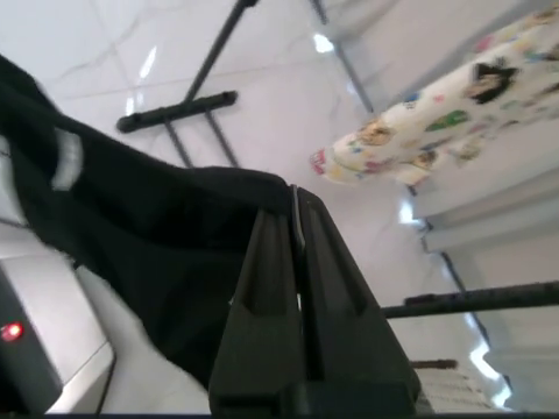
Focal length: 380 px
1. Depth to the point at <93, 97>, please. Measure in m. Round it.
0.99 m
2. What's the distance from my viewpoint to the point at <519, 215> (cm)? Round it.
122 cm
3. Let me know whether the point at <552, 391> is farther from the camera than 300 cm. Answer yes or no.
No
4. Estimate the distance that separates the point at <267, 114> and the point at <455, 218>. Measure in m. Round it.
0.79 m
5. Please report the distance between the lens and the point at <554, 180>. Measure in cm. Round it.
112 cm
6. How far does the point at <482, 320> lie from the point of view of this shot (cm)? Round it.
151 cm
